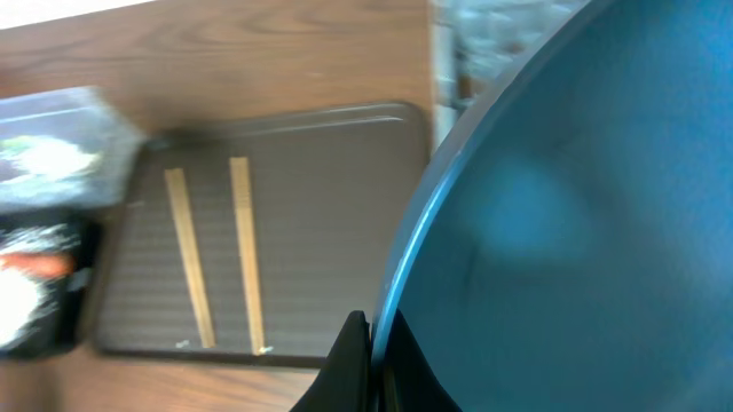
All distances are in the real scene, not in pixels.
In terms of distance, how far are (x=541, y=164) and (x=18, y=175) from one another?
65.5 centimetres

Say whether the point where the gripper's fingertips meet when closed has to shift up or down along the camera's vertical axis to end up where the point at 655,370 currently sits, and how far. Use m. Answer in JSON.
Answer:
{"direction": "down", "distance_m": 0.029}

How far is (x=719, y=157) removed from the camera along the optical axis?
11.8 centimetres

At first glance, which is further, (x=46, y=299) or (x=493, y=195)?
(x=46, y=299)

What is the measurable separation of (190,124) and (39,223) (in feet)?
0.84

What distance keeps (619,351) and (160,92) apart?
636 millimetres

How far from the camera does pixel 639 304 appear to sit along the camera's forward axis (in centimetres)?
13.5

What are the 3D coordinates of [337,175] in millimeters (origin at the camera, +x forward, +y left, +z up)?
(438, 30, 34)

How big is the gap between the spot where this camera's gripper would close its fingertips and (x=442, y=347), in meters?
0.04

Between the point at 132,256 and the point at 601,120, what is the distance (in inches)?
20.27

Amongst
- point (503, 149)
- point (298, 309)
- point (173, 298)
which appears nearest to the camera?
point (503, 149)

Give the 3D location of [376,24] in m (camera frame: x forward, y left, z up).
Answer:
(0.517, -0.019, 0.251)

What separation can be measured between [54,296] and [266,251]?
296 millimetres

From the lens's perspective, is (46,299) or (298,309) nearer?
(298,309)

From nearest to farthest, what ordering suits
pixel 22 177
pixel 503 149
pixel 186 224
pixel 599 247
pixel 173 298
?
1. pixel 503 149
2. pixel 599 247
3. pixel 173 298
4. pixel 186 224
5. pixel 22 177

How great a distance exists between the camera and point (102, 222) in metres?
0.50

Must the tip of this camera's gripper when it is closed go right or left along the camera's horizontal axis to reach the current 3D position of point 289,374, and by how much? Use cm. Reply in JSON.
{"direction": "left", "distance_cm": 7.3}

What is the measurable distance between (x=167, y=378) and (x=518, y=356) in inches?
15.80

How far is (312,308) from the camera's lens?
38.5cm

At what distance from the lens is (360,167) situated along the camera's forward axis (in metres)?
0.43

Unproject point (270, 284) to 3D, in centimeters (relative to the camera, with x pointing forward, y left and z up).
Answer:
(40.6, 10.1, -8.8)

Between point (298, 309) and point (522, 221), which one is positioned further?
point (298, 309)

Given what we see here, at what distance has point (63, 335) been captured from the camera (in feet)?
1.46

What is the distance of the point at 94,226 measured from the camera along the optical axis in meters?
0.50

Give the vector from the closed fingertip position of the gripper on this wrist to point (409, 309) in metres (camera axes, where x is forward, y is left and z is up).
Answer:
(0.008, -0.013, 0.006)

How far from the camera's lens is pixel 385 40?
0.50 m

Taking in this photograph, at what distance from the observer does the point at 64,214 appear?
51.4 centimetres
